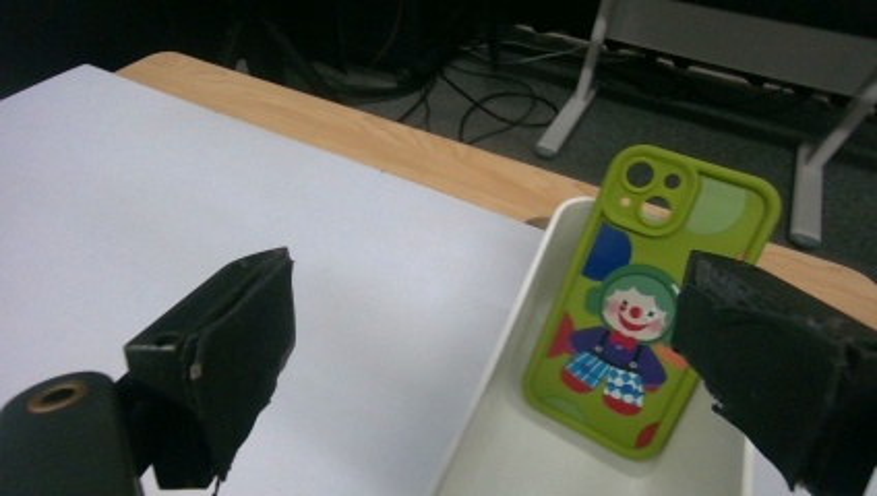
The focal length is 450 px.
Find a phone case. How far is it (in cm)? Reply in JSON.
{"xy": [611, 383], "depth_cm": 23.2}
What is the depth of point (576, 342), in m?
0.238
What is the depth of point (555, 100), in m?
1.672
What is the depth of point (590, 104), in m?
1.662
